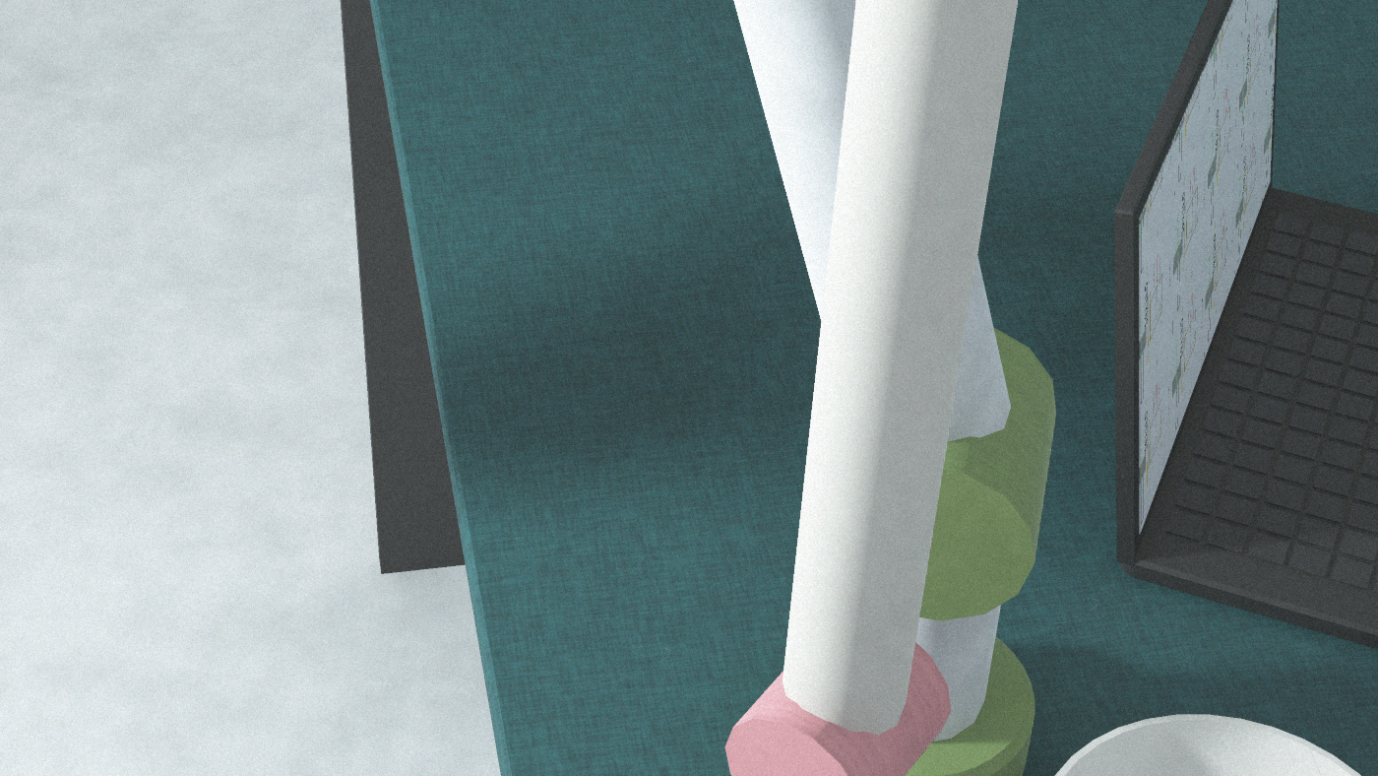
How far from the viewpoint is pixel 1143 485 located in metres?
1.091

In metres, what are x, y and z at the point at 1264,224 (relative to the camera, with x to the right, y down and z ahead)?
(0.304, -0.087, 1.294)

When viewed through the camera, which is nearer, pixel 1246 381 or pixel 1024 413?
pixel 1024 413

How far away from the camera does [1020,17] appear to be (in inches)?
57.51

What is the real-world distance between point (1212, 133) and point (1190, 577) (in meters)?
0.204

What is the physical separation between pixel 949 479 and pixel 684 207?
464mm

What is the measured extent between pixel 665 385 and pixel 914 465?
50.0 cm

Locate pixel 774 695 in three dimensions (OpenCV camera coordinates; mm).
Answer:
(28, 100, 792)

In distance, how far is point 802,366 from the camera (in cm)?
121.2

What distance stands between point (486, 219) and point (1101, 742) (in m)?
0.478

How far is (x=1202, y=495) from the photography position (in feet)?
3.718

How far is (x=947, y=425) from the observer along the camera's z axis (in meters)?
0.710

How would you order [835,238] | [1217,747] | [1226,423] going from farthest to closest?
1. [1226,423]
2. [1217,747]
3. [835,238]

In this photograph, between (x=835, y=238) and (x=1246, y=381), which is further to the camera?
(x=1246, y=381)

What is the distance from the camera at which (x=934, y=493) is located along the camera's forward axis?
0.724 metres

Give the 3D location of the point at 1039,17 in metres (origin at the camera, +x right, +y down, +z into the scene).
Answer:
(0.210, -0.221, 1.461)

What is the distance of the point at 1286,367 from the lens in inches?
47.42

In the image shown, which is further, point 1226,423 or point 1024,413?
point 1226,423

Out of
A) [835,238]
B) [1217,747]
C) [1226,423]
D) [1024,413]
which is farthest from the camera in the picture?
[1226,423]

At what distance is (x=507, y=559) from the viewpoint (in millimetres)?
1105

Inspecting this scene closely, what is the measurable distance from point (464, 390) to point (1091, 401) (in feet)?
1.007

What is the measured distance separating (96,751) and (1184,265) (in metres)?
1.100

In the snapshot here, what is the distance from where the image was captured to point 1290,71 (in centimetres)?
142.7
